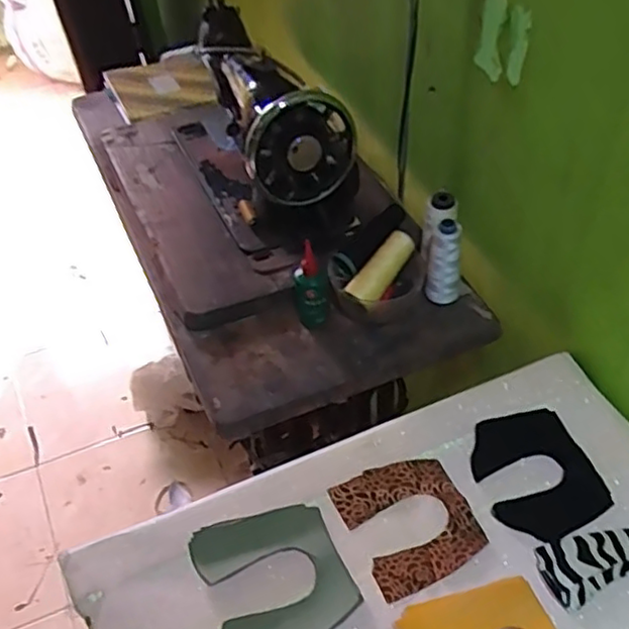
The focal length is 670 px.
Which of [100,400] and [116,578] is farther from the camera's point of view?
[100,400]

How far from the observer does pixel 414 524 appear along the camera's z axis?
25.72 inches

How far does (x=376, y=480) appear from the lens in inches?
27.14

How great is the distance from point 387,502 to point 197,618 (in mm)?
219

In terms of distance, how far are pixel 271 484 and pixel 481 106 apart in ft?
1.789

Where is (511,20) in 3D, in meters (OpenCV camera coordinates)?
(0.215, -0.310, 0.770)

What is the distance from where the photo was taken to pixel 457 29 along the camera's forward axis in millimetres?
903

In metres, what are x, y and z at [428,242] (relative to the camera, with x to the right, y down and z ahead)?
(0.153, -0.091, 0.907)

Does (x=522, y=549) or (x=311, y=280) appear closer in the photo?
(x=522, y=549)

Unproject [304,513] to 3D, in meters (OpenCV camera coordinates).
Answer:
(-0.011, 0.204, 0.663)

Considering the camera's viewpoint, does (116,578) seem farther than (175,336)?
No

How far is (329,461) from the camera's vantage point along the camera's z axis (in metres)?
0.712

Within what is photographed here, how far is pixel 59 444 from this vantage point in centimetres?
171.8

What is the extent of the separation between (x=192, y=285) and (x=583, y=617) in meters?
0.615

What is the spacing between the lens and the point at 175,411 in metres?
1.719

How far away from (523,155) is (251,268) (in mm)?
382

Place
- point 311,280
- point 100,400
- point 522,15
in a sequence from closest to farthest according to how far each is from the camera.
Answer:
point 522,15, point 311,280, point 100,400

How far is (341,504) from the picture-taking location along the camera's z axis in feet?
2.212

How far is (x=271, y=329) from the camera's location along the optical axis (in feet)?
2.914

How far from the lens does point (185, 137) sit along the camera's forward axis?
121.1cm

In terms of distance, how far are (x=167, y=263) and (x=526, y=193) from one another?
0.493 meters

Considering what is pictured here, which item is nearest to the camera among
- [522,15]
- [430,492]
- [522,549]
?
[522,549]

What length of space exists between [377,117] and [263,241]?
1.074 ft
